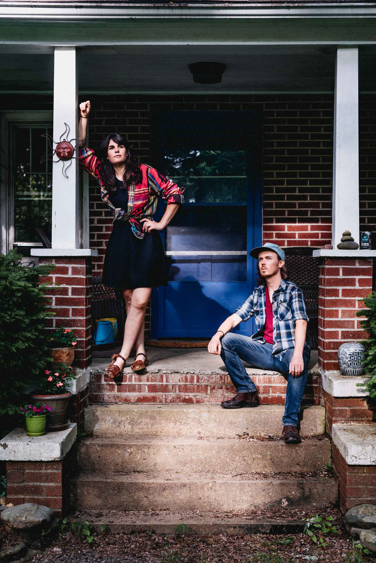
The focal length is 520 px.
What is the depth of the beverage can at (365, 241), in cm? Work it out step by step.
Opposite edges: (366, 231), (365, 249)
Physical size ≈ 13.8 cm
Size in pixels = √((366 − 365)² + (249 − 231)²) = 18 px
Distance from the camera = focal length × physical size / size in pixels = 520 × 13.8 / 18 = 398.7 cm
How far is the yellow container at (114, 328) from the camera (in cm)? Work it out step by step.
Opposite edges: (96, 319), (116, 336)
Physical size ≈ 26.1 cm
Size in pixels = √((116 − 96)² + (336 − 319)²) = 26 px
Distance from the camera = focal length × physical size / size in pixels = 520 × 26.1 / 26 = 522.0 cm
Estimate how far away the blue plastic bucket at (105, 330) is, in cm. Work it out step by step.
Opposite edges: (105, 319), (105, 344)
Physical size ≈ 23.5 cm
Size in pixels = 344 − 319 = 25 px
Distance from the camera = focal length × physical size / size in pixels = 520 × 23.5 / 25 = 488.8 cm
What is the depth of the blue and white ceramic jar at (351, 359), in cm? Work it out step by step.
Opposite edges: (351, 342), (351, 375)
Physical size ≈ 23.6 cm
Size in pixels = 375 − 342 = 33 px
Distance from the camera = focal length × physical size / size in pixels = 520 × 23.6 / 33 = 371.9 cm
